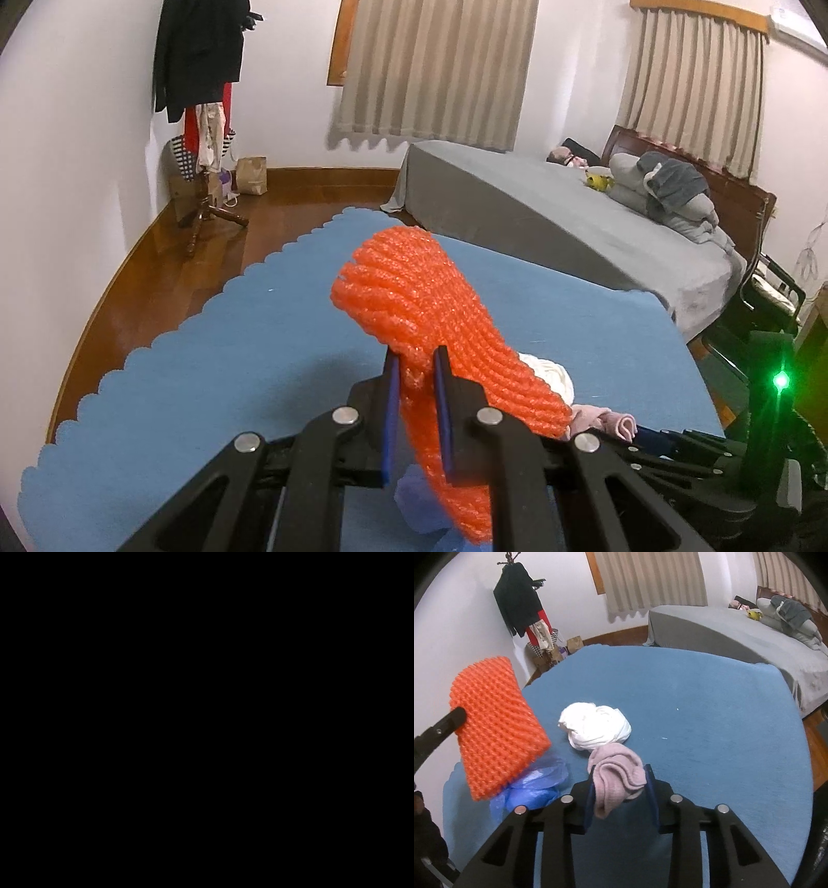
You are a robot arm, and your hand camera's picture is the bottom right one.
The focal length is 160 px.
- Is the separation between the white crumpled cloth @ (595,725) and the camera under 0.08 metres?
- no
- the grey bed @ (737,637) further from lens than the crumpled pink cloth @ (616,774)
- yes
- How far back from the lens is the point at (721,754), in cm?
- The depth is 13.2 centimetres.
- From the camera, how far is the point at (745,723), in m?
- The point at (745,723) sits about 0.146 metres away.
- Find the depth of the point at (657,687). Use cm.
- Close to 22.5 centimetres.
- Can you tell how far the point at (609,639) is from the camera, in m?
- About 2.056 metres.
